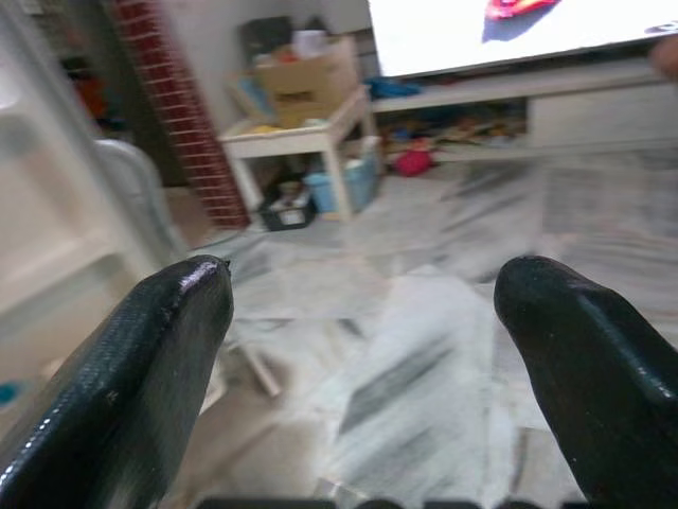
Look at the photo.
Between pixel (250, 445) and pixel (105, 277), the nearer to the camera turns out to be pixel (105, 277).
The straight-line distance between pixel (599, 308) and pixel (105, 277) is 0.679 meters.
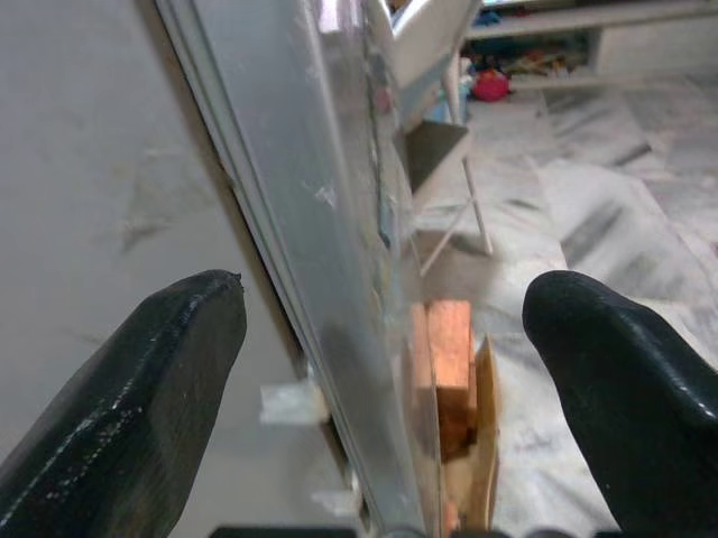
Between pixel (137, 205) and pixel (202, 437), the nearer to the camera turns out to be pixel (202, 437).
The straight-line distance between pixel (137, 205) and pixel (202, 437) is 0.110 meters.
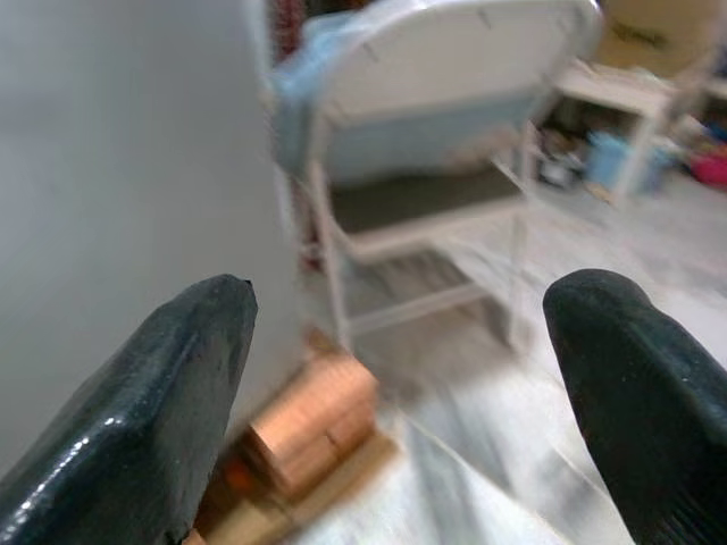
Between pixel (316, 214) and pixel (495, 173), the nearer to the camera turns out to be pixel (316, 214).
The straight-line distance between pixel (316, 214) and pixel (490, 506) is 0.578 meters.
